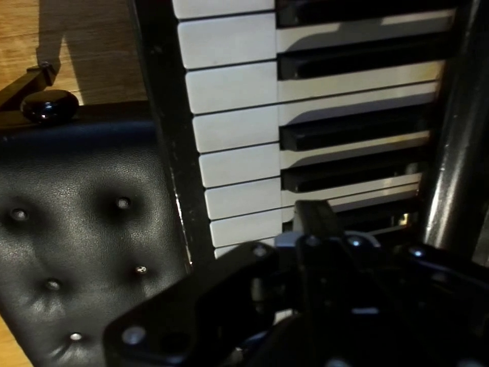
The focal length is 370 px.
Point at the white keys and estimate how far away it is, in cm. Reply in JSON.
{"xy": [239, 127], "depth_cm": 21.0}
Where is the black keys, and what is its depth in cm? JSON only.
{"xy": [357, 127], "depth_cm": 21.6}
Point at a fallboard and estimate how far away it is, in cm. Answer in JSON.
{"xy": [463, 153], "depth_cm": 21.9}
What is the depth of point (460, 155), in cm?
22.0
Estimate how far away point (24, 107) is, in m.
0.484
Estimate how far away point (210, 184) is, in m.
0.227
